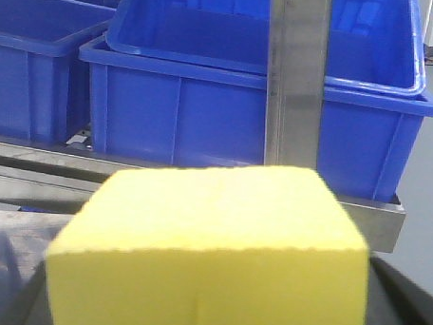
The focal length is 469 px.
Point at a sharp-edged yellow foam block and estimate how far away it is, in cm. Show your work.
Pixel: (208, 245)
Edge pixels: (49, 286), (367, 286)
Span in pixels = 367 - 49 = 318 px
True span: about 5.3 cm
Depth = focal length * true span / span in pixels = 469 * 5.3 / 318 = 7.8 cm
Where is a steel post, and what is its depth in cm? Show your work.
Pixel: (296, 55)
Edge pixels: (268, 56), (325, 60)
Span in pixels = sqrt((325 - 268)^2 + (60 - 56)^2) = 57 px
True span: about 6.1 cm
Depth = focal length * true span / span in pixels = 469 * 6.1 / 57 = 50.2 cm
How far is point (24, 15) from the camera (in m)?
0.893
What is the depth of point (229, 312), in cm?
7.9
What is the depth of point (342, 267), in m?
0.077
